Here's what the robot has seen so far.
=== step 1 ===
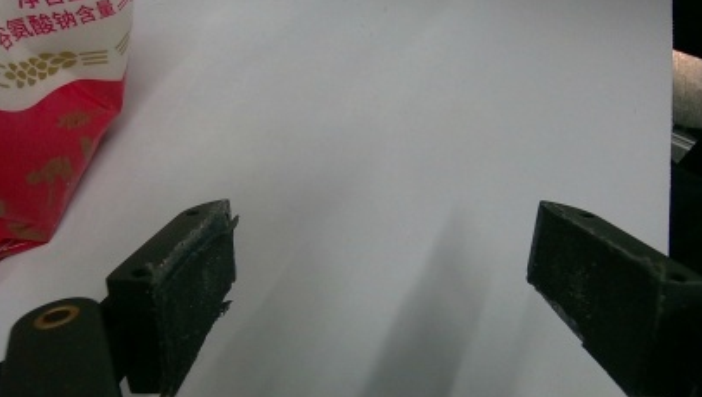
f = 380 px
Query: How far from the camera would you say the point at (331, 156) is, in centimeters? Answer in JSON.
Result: {"result_cm": 15.6}
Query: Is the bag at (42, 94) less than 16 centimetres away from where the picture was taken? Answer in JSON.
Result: {"result": true}
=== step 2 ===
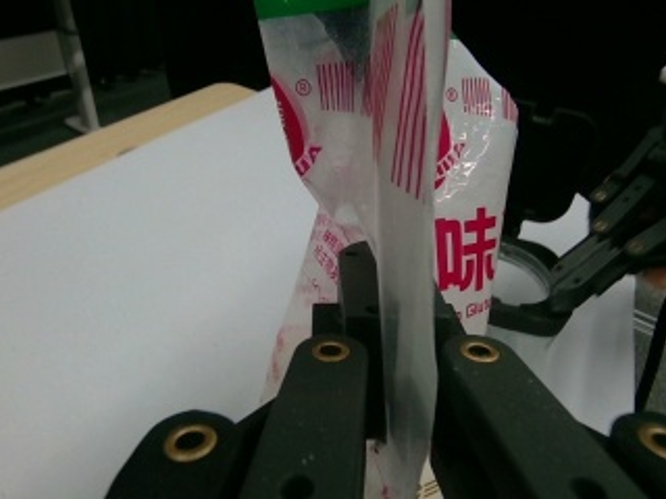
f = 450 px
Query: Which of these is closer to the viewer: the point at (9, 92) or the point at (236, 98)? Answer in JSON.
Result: {"result": "point at (236, 98)"}
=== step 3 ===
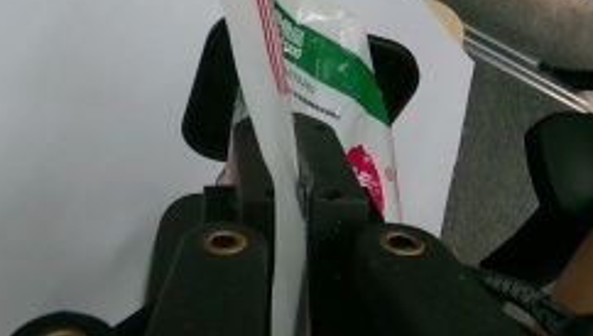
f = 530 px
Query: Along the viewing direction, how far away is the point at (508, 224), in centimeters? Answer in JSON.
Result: {"result_cm": 120.6}
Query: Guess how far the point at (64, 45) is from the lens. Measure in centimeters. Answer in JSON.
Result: {"result_cm": 30.8}
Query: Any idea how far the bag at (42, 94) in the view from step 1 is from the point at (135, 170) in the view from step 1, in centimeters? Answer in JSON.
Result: {"result_cm": 4.2}
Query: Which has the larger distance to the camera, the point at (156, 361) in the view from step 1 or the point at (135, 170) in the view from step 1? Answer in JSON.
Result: {"result": "point at (135, 170) in the view from step 1"}
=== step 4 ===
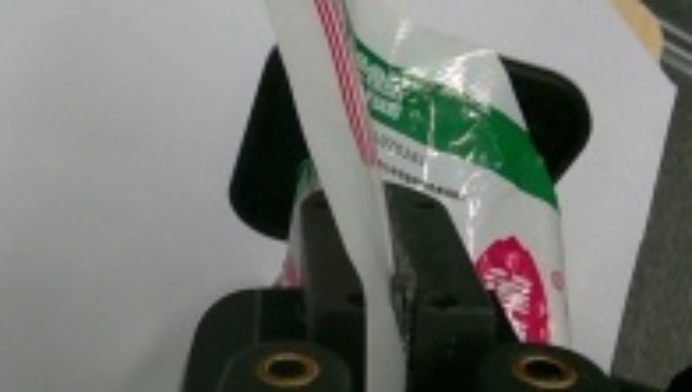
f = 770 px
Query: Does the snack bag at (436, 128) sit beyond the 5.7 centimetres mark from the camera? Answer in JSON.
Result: {"result": true}
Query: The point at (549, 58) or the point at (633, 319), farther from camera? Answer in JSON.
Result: {"result": "point at (633, 319)"}
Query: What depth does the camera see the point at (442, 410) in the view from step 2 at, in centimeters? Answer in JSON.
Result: {"result_cm": 7.2}
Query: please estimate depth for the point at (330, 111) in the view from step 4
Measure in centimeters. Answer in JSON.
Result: {"result_cm": 9.0}
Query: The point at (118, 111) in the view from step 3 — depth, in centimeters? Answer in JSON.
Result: {"result_cm": 30.5}
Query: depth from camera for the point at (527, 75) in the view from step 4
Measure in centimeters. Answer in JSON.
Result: {"result_cm": 16.7}
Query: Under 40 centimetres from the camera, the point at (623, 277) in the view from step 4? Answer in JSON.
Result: {"result": true}
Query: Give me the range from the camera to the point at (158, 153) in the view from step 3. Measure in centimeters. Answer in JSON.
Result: {"result_cm": 30.4}
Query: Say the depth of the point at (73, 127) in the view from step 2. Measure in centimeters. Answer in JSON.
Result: {"result_cm": 187.3}
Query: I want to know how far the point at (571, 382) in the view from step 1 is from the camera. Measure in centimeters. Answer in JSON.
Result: {"result_cm": 11.9}
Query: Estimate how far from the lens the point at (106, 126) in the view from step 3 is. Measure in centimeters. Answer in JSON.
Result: {"result_cm": 29.9}
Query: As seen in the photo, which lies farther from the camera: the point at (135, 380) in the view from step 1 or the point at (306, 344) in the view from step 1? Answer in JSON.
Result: {"result": "point at (306, 344) in the view from step 1"}
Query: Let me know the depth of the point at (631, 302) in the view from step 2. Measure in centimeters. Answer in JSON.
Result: {"result_cm": 39.1}
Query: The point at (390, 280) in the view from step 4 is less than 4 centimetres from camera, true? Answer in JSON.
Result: {"result": false}
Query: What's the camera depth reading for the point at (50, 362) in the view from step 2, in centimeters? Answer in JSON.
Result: {"result_cm": 28.6}
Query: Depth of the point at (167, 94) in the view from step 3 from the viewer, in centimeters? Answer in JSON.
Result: {"result_cm": 32.0}
